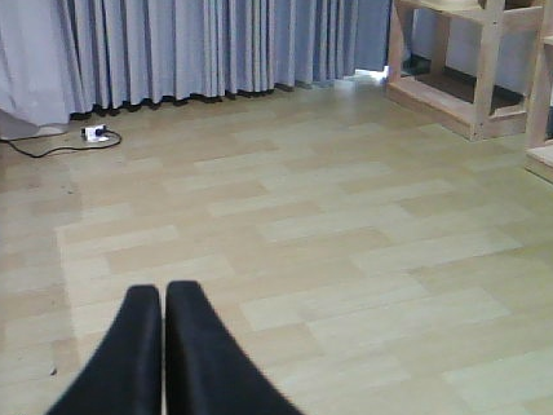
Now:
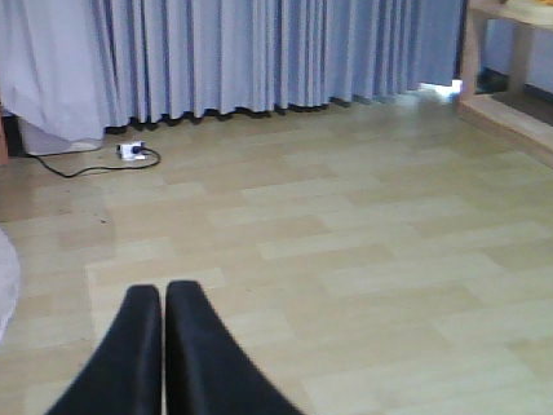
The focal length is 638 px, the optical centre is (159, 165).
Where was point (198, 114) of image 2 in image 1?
[156, 100]
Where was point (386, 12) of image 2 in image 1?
[323, 5]
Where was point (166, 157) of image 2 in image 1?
[126, 137]
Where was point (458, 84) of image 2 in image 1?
[387, 69]
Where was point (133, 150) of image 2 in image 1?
[97, 133]
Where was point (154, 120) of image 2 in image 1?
[115, 107]
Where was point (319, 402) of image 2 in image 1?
[252, 319]
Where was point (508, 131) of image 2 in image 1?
[428, 107]
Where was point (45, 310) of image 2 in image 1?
[21, 263]
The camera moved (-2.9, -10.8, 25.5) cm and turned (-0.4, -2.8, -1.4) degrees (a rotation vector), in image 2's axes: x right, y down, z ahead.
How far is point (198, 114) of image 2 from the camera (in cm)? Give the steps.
Match in image 1: (156, 100)
Lens distortion: small
With the camera's turn undone = (156, 100) rotated by (0.4, 2.8, 1.4) degrees = (189, 96)
Parallax in y = 96 - 114 = -18 px
Pixels from centre = 96 - 165 = -69 px
Depth = (focal length * move down - pixels from centre * move ahead) / parallax = (638 * (-10.8) - (-69) * 25.5) / (-18) = (-6890.4 - (-1759.5)) / (-18) = -5130.9 / (-18) = 285.0 cm
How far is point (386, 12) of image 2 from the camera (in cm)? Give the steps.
Match in image 1: (323, 5)
Lens distortion: small
With the camera's turn undone = (323, 5) rotated by (0.4, 2.8, 1.4) degrees = (361, 2)
Parallax in x = 361 - 386 = -25 px
Pixels from centre = 361 - 159 = 202 px
Depth = (focal length * move right - pixels from centre * move ahead) / parallax = (638 * (-2.9) - 202 * 25.5) / (-25) = (-1850.2 - 5151) / (-25) = -7001.2 / (-25) = 280.0 cm
